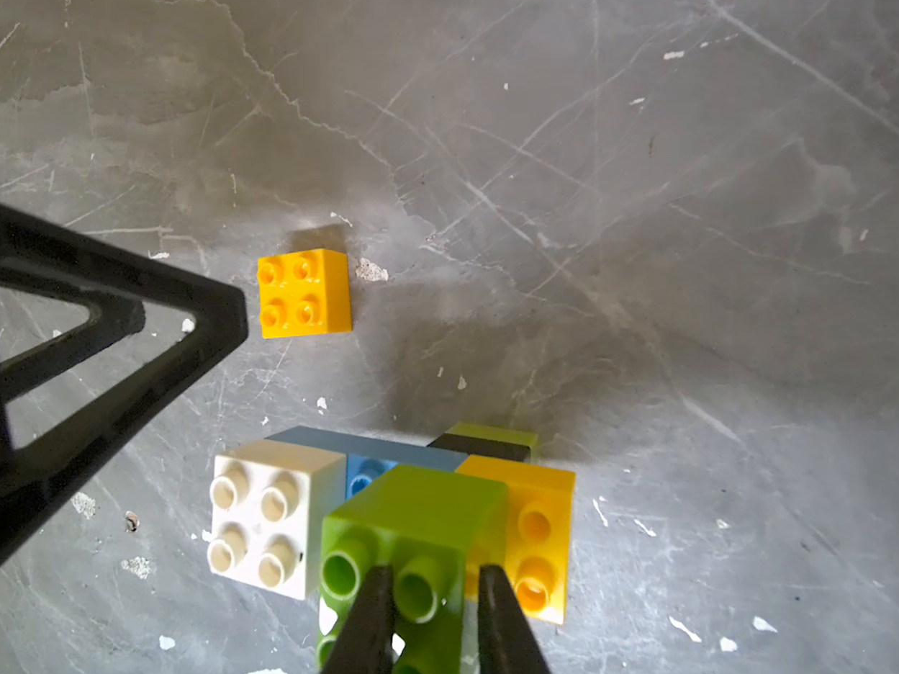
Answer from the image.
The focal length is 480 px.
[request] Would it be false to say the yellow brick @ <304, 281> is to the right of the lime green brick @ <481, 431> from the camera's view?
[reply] yes
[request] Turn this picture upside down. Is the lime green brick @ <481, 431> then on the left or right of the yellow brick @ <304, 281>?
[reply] left
